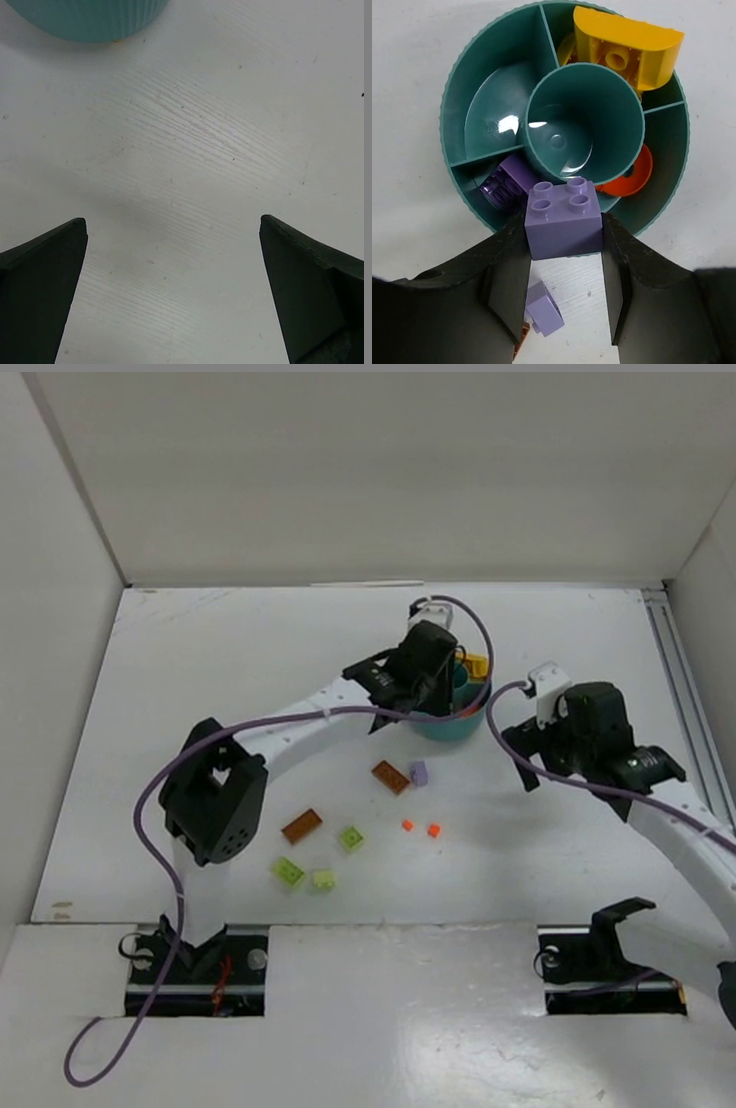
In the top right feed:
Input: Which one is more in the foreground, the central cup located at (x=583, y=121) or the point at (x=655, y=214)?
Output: the point at (x=655, y=214)
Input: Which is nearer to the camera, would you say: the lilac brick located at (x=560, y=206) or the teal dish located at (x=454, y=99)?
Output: the lilac brick
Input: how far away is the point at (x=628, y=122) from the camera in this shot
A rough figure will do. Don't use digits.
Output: seventeen centimetres
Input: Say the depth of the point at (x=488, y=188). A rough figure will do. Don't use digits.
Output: twenty centimetres
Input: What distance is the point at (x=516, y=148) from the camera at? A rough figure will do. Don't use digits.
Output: sixteen centimetres
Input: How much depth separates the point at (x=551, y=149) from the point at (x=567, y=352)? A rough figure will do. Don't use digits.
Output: five centimetres
